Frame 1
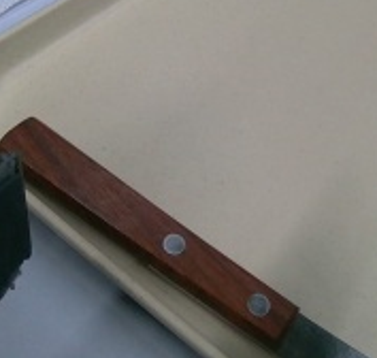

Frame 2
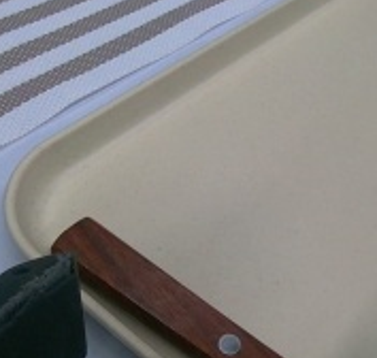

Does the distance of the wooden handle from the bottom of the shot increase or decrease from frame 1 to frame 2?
decrease

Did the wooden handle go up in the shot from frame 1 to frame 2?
no

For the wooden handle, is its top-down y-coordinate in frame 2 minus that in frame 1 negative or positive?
positive

